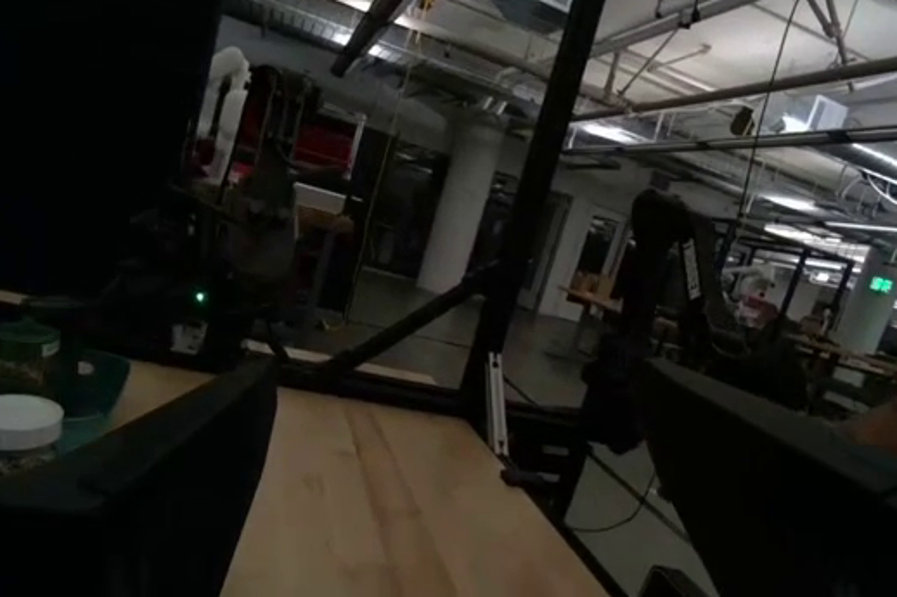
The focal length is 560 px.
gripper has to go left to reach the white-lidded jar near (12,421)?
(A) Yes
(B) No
A
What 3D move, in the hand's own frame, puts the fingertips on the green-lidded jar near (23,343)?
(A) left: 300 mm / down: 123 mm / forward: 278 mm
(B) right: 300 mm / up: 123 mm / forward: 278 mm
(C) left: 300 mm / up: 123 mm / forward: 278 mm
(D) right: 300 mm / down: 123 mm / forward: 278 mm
A
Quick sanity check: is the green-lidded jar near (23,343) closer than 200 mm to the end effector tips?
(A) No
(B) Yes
A
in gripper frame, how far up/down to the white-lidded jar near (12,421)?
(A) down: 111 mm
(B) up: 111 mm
A
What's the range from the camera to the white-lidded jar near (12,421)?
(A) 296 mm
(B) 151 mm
A
